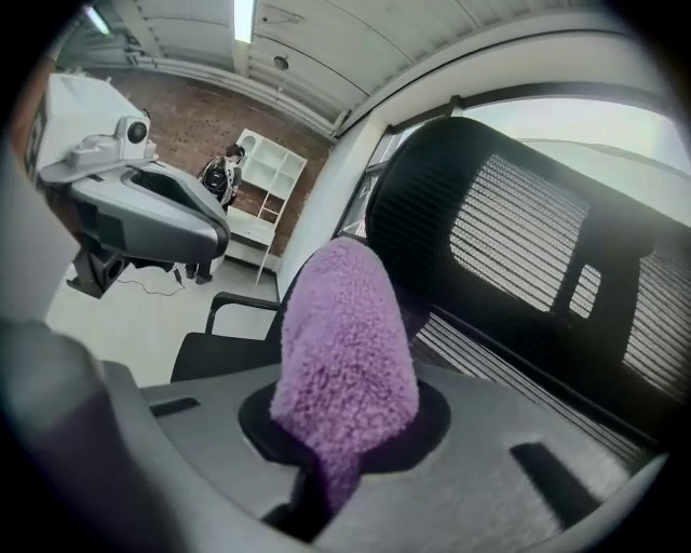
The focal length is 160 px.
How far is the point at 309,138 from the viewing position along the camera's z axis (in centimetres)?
223.6

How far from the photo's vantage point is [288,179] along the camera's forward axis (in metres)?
2.200

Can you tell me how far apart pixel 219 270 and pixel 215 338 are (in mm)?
1902

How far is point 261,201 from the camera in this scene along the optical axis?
2202mm

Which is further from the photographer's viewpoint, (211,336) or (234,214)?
(234,214)

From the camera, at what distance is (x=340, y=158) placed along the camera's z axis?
179.5cm

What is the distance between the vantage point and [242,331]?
4.213ft

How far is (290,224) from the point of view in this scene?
8.684 ft

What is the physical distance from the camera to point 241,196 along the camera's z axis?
2052 mm

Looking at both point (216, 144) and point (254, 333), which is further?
point (216, 144)

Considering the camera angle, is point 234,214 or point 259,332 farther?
point 234,214

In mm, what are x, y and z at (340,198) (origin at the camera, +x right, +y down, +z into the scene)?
(-80, -854, 1735)

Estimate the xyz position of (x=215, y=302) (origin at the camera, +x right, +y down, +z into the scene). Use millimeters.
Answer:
(-543, 118, 558)

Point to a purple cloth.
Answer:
[346,347]

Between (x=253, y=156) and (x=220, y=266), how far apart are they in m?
1.652

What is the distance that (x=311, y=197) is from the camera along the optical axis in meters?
2.341

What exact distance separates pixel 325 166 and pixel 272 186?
0.890 m

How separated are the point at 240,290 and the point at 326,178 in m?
1.822
